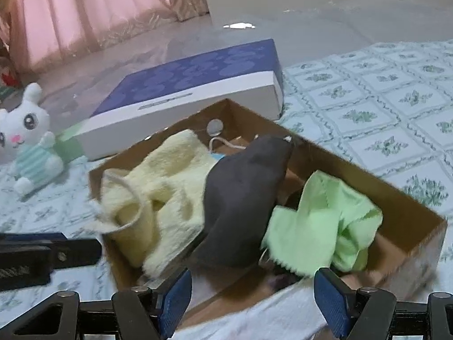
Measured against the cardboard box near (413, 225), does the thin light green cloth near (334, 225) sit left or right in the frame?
left
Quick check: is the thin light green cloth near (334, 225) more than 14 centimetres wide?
no
